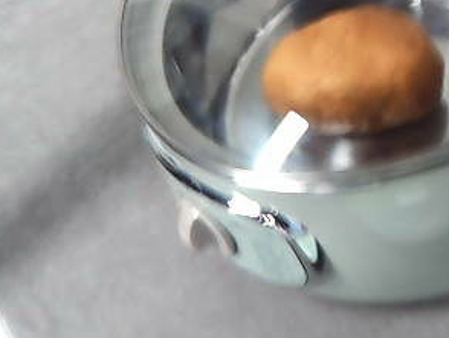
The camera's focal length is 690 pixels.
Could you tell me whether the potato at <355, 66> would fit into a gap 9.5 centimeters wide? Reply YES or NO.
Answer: YES.
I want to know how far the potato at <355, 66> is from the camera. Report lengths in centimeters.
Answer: About 33.9 centimeters.
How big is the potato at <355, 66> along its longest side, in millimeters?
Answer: About 90 millimeters.
